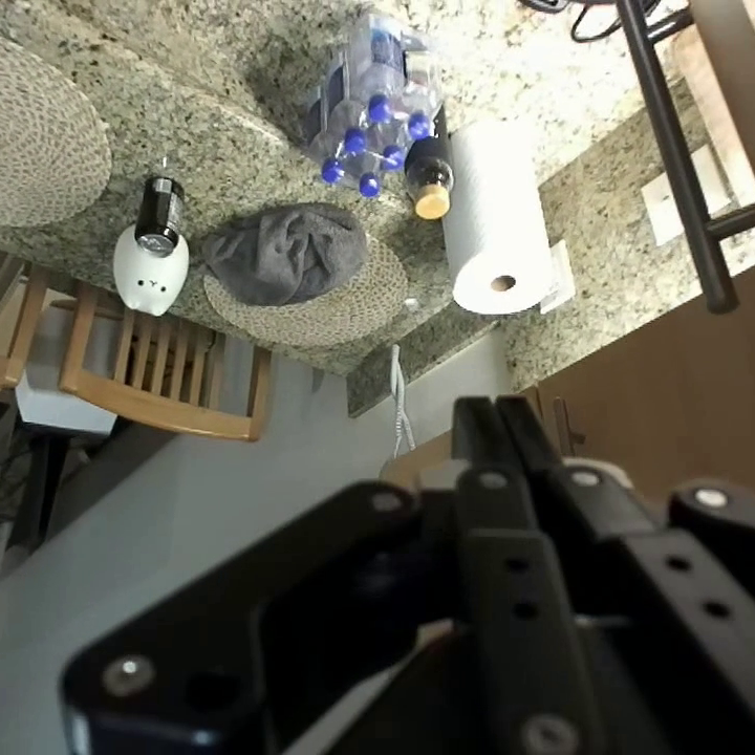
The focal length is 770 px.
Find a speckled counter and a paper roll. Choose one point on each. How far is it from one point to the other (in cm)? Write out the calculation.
Speckled counter: at (190, 114), depth ≈ 109.1 cm
Paper roll: at (501, 209), depth ≈ 116.1 cm
Offset across the image ≈ 46.9 cm
Depth offset = 116.1 - 109.1 = 7.0 cm
Total distance = √(offset across the image² + depth offset²) = √(46.9² + 7.0²) = 47.4 cm
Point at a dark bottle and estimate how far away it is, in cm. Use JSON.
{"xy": [429, 158], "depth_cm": 110.6}
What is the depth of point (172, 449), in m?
2.37
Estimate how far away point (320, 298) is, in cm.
144.5
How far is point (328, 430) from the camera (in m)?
1.73
